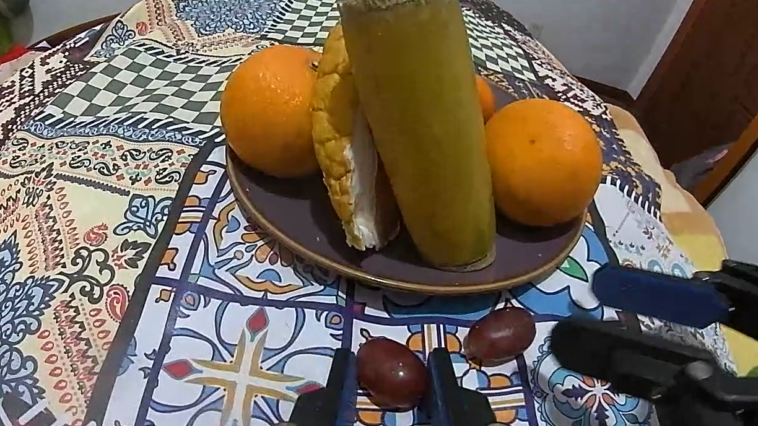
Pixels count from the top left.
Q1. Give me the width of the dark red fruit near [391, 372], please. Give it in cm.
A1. 2.6 centimetres

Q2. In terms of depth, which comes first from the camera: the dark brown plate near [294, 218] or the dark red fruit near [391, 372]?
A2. the dark red fruit

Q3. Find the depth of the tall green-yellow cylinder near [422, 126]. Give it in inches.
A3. 4.3 inches

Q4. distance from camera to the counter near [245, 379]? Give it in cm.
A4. 11.7 centimetres

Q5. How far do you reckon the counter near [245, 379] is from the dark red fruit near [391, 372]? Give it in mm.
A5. 50 millimetres

